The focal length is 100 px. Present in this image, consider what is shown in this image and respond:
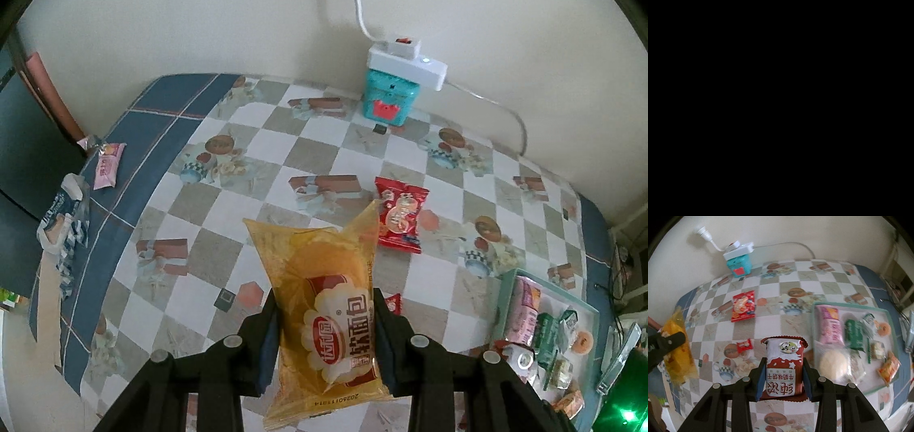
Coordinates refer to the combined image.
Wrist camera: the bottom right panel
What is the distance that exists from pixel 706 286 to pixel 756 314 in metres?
0.37

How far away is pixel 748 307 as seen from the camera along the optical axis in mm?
252

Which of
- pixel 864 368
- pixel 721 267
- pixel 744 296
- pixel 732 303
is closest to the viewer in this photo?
pixel 864 368

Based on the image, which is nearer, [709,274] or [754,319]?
[754,319]

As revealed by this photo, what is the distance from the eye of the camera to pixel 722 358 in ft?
0.77

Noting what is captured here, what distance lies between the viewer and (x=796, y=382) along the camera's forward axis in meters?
0.09

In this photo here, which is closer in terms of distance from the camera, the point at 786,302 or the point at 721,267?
the point at 786,302

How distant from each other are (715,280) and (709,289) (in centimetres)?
5.5

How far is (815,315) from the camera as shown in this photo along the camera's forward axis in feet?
0.72

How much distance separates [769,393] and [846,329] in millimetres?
219

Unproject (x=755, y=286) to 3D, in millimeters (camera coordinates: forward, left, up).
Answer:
(308, 90, 153)

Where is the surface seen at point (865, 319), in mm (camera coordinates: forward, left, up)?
(196, -211, 34)

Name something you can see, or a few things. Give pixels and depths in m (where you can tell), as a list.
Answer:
- brown biscuit pack [783, 365]: 0.097 m
- small red packet [745, 346]: 0.225 m
- pink pack [830, 324]: 0.197 m
- green tray [888, 316]
- red snack bag [743, 305]: 0.246 m

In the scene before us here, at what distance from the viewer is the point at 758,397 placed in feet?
0.22

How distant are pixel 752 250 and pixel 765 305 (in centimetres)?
21.5

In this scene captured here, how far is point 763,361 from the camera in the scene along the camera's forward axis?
102 mm

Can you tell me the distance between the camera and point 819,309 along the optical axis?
219mm

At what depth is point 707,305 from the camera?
1.028ft
